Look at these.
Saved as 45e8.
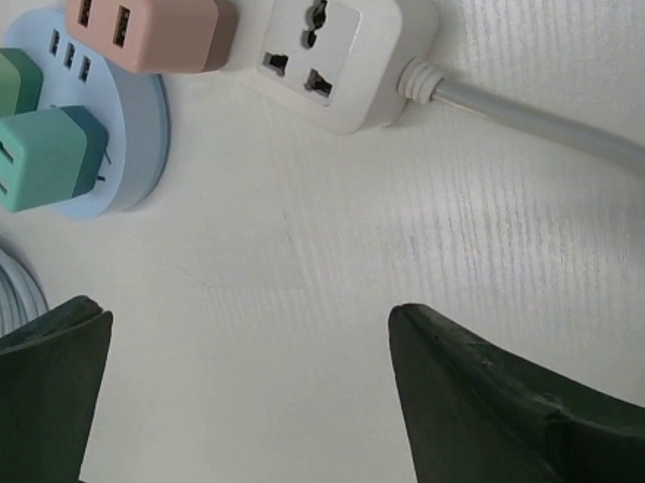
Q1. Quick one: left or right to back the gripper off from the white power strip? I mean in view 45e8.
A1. left

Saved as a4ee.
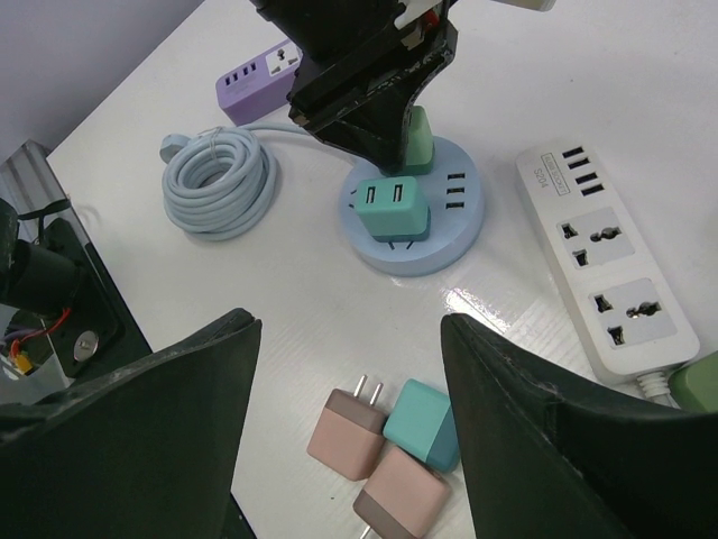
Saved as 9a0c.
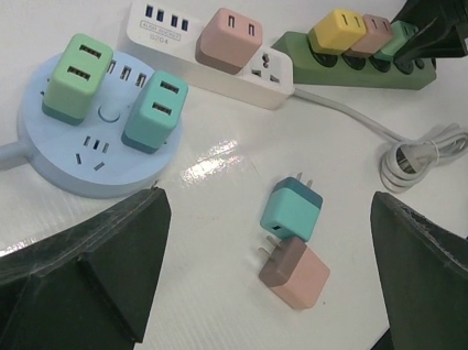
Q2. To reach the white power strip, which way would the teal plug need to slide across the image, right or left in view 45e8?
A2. right

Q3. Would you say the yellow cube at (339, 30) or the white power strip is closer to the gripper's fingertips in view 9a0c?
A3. white power strip

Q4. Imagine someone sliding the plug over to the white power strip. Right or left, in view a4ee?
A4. right

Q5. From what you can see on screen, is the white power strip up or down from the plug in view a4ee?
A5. up

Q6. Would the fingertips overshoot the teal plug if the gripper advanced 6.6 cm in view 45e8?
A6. no

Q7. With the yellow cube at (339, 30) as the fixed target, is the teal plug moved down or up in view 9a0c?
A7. up

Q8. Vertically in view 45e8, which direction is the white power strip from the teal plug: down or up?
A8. up

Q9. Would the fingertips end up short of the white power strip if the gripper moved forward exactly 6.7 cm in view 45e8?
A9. yes

